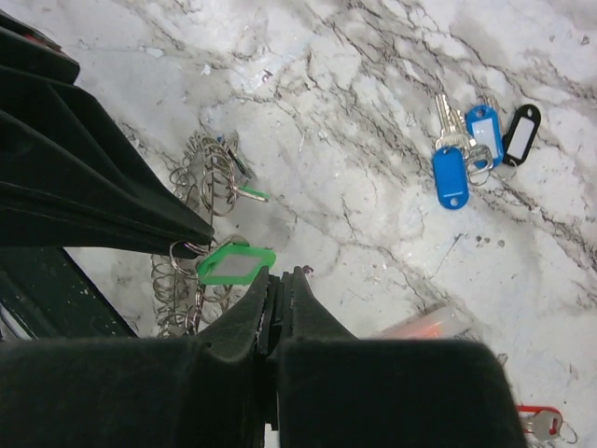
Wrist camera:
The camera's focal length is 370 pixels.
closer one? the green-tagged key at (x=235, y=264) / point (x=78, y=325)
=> The green-tagged key at (x=235, y=264), it seems.
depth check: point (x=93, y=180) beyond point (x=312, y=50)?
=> Nope.
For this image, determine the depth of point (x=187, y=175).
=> Around 11.1 inches.
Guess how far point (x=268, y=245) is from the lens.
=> The depth is 11.3 inches.
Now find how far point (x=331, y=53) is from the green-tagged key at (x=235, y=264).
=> That's roughly 7.6 inches.
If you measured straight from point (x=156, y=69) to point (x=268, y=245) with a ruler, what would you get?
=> 6.3 inches
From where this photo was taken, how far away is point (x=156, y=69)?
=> That's 10.9 inches.
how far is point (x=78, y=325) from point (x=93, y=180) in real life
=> I'd say 9.1 inches.
